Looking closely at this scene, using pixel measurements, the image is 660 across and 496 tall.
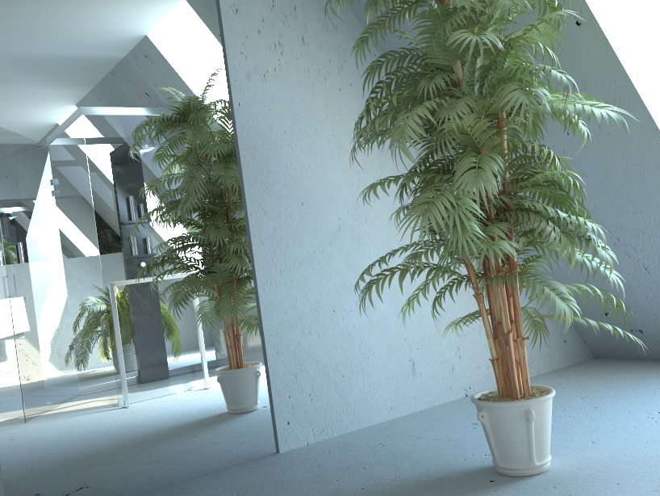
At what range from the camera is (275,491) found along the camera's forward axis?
8.48 ft

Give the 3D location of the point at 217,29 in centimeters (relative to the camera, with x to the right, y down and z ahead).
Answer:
(-50, -96, 316)

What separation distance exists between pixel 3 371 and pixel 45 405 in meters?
0.20

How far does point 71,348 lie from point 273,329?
86 centimetres

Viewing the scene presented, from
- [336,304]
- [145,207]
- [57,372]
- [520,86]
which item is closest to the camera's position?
[520,86]

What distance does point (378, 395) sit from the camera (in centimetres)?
344

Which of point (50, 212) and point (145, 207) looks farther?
point (145, 207)

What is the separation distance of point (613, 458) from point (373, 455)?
0.92 meters

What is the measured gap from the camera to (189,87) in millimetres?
3056

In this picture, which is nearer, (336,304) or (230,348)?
(230,348)

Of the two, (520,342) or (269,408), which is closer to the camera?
(520,342)

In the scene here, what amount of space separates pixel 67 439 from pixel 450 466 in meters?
1.42

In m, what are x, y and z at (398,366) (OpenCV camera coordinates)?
(0.34, 0.58, 3.53)

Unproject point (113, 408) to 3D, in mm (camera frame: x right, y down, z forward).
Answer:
(-834, 617, 2754)

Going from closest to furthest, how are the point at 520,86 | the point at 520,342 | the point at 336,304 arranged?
the point at 520,86, the point at 520,342, the point at 336,304

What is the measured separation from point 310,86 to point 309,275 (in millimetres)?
892

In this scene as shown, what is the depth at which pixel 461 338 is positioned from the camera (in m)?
3.77

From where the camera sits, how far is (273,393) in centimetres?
313

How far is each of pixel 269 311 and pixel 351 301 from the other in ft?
1.47

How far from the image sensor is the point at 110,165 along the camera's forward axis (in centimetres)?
283

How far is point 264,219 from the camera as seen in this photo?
3183 mm

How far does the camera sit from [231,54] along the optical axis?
3166mm

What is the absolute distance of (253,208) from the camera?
124 inches
